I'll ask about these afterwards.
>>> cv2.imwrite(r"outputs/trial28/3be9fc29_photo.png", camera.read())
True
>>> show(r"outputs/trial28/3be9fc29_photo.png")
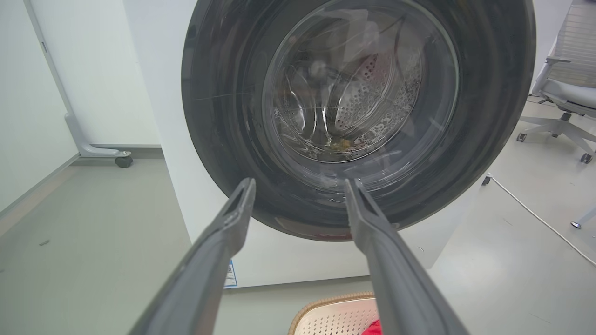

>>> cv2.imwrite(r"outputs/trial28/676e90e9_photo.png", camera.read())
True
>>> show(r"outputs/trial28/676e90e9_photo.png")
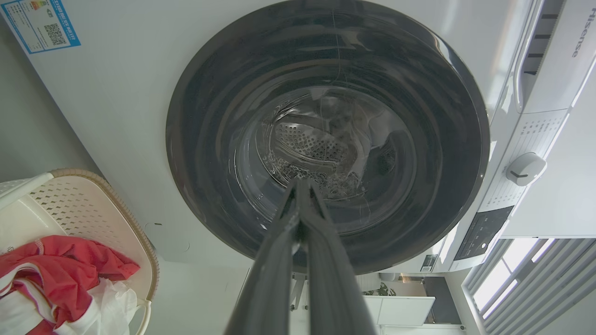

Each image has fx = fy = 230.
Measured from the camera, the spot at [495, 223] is 48.0 centimeters away.
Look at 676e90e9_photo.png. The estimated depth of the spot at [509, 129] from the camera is 35.0 centimeters.
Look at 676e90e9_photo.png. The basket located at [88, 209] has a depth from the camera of 38.5 centimeters.
